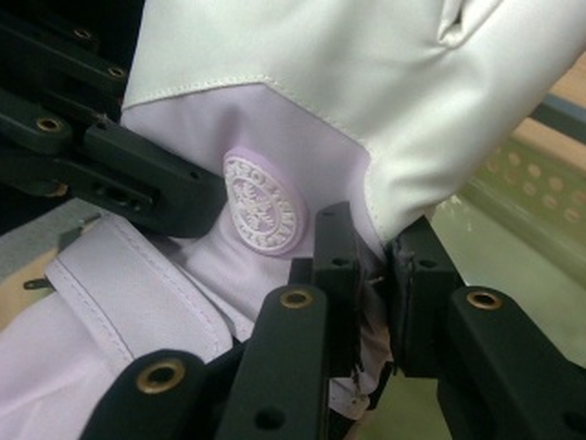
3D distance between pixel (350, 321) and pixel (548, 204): 21 centimeters
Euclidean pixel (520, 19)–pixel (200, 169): 8 centimeters
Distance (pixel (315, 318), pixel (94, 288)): 8 centimeters
